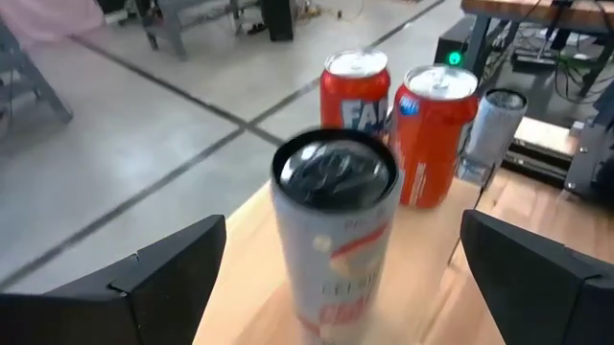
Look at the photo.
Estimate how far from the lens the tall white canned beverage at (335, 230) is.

0.120 m

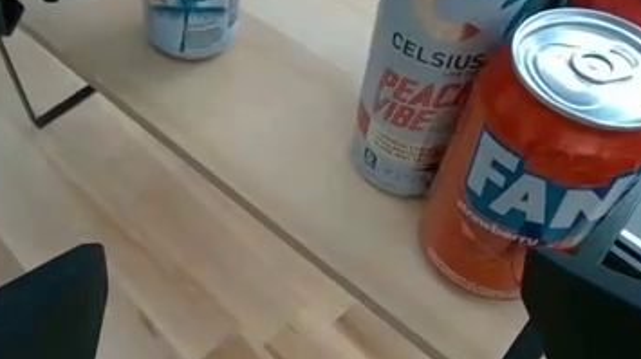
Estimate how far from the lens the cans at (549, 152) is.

0.190 m

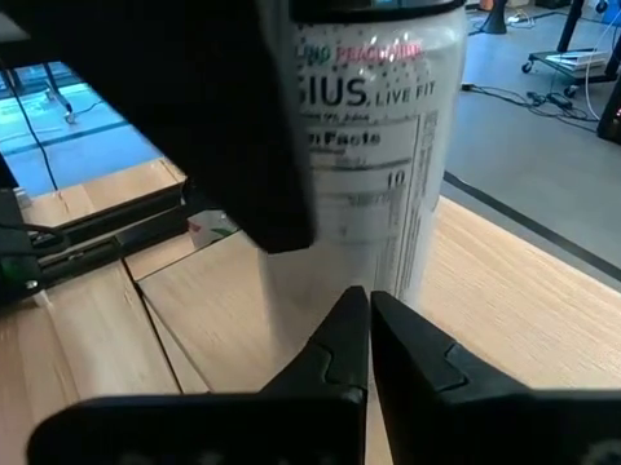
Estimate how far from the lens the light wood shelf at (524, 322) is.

0.208 m

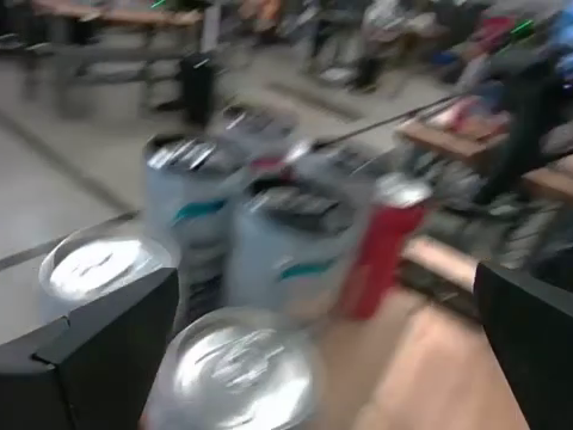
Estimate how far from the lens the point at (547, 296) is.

0.081 m

